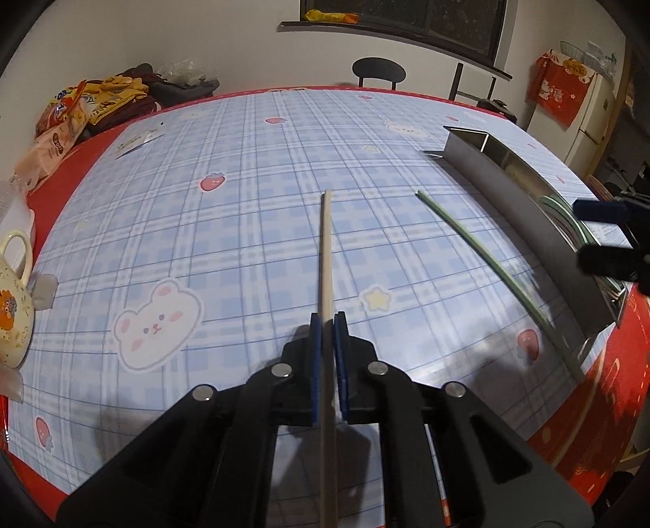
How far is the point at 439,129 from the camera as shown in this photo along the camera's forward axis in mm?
342

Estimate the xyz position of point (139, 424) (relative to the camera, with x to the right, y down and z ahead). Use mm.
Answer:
(-99, 88, 84)

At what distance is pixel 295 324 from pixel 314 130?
25.1 centimetres

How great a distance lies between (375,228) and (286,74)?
1182 millimetres

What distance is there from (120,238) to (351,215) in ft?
0.65

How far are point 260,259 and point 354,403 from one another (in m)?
0.11

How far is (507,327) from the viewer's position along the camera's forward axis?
0.437ft

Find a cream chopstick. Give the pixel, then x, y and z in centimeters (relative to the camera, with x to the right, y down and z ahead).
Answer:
(326, 252), at (0.1, -0.5, 16.2)

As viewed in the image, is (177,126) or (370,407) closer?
(370,407)

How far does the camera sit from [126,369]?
0.331ft

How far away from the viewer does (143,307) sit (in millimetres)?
127

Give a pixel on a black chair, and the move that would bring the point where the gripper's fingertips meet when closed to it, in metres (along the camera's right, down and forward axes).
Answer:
(379,73), offset (0.247, -0.884, 0.753)

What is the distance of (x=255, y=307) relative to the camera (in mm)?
136

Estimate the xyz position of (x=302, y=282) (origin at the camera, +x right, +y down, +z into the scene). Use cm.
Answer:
(-1.4, 1.3, 14.8)

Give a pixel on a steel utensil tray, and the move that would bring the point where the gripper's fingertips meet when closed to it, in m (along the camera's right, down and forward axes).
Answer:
(508, 191), offset (0.180, -0.103, 0.061)

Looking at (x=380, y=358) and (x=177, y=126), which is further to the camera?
(x=177, y=126)

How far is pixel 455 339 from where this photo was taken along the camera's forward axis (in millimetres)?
129

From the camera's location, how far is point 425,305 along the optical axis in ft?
0.47

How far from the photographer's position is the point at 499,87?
112.4 cm

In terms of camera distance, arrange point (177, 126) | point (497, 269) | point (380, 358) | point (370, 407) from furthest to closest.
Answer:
1. point (177, 126)
2. point (497, 269)
3. point (380, 358)
4. point (370, 407)

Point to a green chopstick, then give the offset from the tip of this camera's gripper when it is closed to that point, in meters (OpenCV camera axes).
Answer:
(486, 259), offset (0.129, -0.035, 0.039)
